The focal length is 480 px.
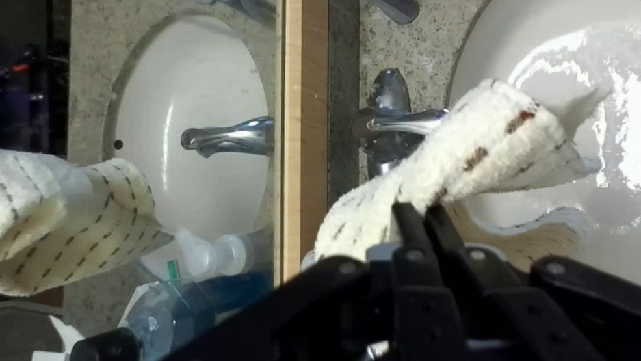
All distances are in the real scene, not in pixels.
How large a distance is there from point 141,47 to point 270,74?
28.4 cm

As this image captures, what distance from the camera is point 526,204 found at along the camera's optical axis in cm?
51.1

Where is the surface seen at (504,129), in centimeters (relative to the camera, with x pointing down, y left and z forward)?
(-1.7, -6.1, 15.8)

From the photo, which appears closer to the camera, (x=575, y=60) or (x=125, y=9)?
(x=575, y=60)

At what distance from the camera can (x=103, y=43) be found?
833 millimetres

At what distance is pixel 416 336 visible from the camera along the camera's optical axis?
0.089 m

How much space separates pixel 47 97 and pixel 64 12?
7.45 inches

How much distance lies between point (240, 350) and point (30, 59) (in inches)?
43.86

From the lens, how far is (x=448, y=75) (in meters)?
0.539

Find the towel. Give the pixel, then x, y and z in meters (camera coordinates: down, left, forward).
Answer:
[489,149], at (-0.010, -0.056, 0.158)

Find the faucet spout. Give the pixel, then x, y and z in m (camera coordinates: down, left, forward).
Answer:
[409,121], at (-0.056, -0.085, 0.453)

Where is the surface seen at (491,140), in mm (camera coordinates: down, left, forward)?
(-13, -57, 158)

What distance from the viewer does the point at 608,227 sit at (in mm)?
473

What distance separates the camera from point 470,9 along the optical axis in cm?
52.9

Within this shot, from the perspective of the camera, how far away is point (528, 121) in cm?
15.6

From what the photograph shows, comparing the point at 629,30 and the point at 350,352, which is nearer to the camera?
the point at 350,352

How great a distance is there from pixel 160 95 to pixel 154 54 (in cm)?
6.9

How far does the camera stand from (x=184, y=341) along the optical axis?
0.458 meters

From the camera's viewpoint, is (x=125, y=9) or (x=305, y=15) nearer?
(x=305, y=15)
